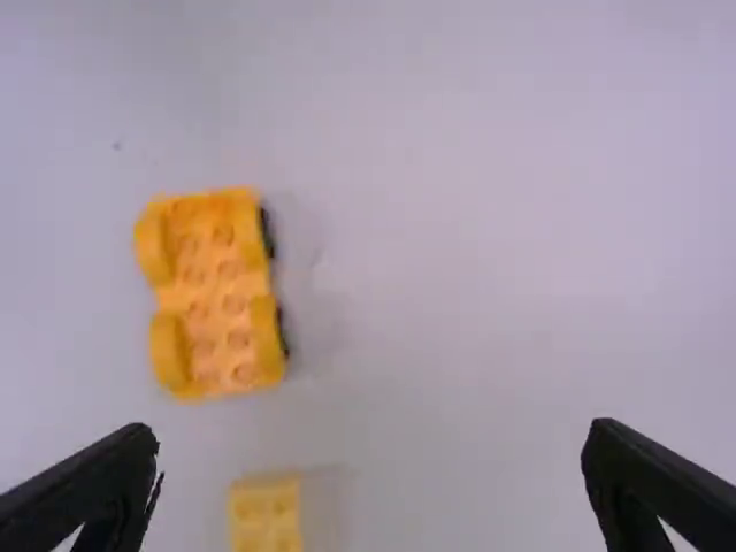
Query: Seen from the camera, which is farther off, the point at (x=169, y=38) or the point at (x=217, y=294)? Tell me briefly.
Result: The point at (x=169, y=38) is further.
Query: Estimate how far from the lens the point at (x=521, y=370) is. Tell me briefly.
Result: Maybe 23.0 centimetres.
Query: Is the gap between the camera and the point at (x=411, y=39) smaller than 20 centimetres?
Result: No.
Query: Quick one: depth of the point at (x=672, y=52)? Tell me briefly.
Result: 26.3 centimetres from the camera.
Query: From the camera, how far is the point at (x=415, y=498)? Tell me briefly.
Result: I'd say 21.7 centimetres.
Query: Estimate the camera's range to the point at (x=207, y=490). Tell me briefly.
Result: Depth: 21.1 centimetres.
